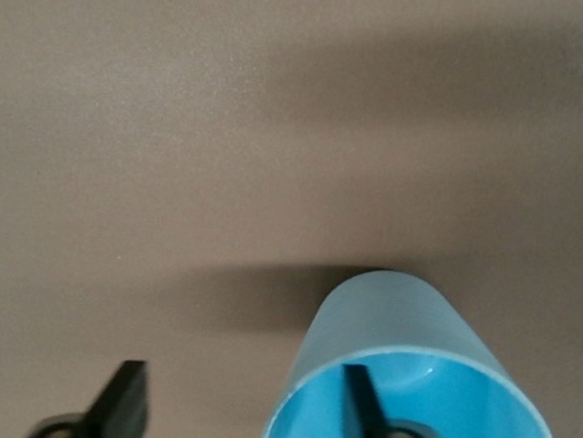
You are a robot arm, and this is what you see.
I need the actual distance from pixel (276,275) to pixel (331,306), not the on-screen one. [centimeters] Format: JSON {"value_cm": 3.6}
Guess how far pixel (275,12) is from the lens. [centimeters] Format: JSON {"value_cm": 18.8}
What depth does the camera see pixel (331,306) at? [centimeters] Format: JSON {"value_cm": 18.5}
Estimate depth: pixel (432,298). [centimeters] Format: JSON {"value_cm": 18.1}
